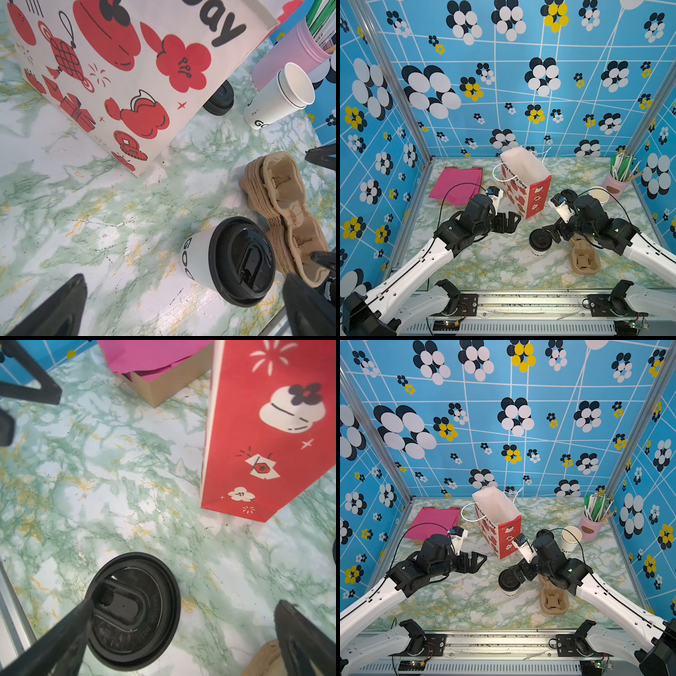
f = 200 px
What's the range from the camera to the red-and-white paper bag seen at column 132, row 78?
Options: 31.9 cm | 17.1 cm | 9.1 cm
17.1 cm
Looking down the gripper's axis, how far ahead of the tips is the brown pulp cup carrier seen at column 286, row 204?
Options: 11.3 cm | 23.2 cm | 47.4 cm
23.2 cm
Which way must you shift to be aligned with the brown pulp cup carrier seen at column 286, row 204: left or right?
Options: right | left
right
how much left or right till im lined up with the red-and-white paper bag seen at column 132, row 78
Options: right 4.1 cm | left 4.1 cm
left 4.1 cm
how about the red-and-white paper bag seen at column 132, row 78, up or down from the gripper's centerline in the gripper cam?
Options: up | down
up
